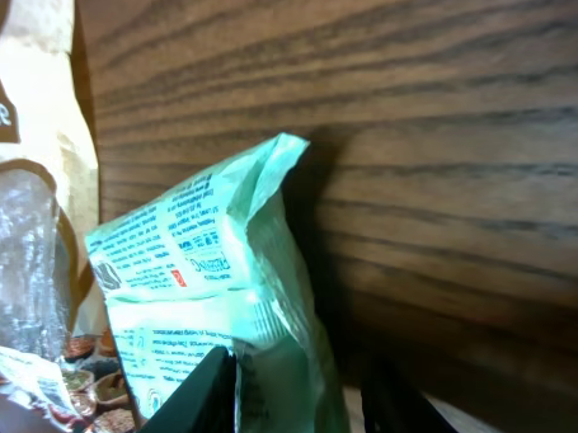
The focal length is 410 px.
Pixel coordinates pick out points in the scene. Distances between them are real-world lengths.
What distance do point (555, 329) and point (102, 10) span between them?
0.559 ft

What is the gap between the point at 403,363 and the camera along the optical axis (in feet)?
0.314

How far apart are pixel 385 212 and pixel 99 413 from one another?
201 mm

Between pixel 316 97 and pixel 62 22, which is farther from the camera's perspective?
pixel 62 22

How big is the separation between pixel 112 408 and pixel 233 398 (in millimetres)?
159

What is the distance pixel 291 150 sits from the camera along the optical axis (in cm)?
8.3

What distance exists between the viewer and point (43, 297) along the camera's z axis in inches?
7.94

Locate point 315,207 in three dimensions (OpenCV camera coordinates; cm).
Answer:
(0.7, -0.2, 10.4)

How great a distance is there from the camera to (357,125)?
0.090 metres

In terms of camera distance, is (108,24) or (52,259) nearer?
(108,24)

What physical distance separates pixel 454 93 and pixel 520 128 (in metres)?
0.013

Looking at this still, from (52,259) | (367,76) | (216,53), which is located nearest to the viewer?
(367,76)

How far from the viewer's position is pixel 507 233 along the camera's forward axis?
0.073m

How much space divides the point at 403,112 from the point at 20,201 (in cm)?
19.1

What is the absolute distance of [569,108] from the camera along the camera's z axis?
6.3cm

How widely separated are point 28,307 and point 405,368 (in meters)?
0.190

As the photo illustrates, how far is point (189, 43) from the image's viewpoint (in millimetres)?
123

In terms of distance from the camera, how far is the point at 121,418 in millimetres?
219

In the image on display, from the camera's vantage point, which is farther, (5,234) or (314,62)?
(5,234)

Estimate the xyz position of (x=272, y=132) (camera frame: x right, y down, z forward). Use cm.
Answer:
(-0.4, -2.2, 10.8)

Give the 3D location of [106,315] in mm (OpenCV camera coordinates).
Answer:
(-91, 50, 210)

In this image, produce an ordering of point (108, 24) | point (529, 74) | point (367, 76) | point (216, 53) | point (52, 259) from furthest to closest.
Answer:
point (52, 259) → point (108, 24) → point (216, 53) → point (367, 76) → point (529, 74)

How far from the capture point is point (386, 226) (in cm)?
9.1
